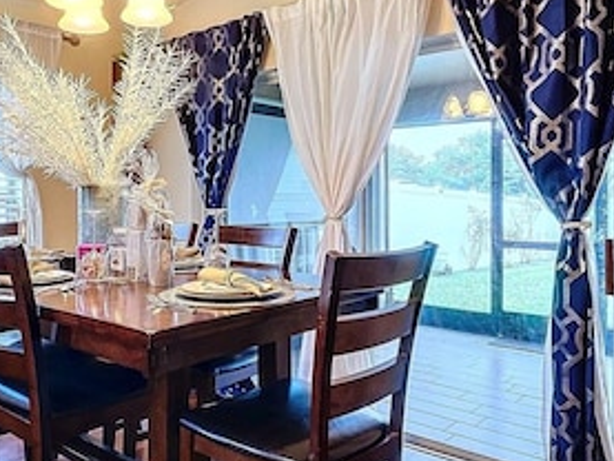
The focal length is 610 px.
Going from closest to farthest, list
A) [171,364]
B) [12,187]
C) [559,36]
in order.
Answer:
1. [171,364]
2. [559,36]
3. [12,187]

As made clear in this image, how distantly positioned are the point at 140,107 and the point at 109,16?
222 cm

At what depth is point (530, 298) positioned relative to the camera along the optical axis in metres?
3.95

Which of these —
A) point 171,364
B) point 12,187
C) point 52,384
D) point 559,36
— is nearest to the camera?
point 171,364

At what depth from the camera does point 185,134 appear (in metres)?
3.72

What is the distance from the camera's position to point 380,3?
280 cm

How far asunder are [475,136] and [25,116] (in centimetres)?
293

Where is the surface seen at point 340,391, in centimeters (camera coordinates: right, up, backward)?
(7, -37, -149)

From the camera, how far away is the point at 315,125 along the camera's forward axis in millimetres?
3074

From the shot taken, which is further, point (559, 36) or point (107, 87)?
point (107, 87)

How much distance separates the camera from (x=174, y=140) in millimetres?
3859

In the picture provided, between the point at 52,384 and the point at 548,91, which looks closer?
the point at 52,384

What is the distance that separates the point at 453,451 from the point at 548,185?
1.35 m

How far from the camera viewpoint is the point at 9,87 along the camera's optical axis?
1.80m

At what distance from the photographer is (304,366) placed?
307 centimetres

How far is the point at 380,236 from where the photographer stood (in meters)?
3.40

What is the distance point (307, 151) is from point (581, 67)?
4.32ft

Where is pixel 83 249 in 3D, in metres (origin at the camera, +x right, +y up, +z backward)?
(-0.81, -0.07, -2.15)

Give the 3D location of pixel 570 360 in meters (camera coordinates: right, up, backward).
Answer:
(0.93, -0.46, -2.33)

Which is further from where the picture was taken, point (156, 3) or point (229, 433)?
point (156, 3)

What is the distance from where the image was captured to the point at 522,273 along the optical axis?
3.99 metres

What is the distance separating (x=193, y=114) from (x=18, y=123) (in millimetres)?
1853

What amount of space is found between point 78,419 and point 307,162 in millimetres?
1791
